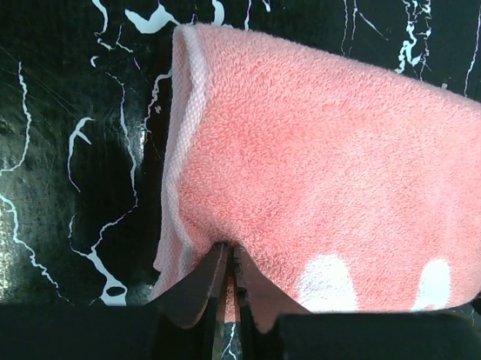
Q: how far forward along the gripper's pointing direction is the towel at (357, 177) relative to the finger tips
I need it in centimeters.
A: about 3.3 centimeters
Q: How far left or right of the fingertips is the towel at (357, 177)? I need it in centimeters.
A: 6.0 centimeters right
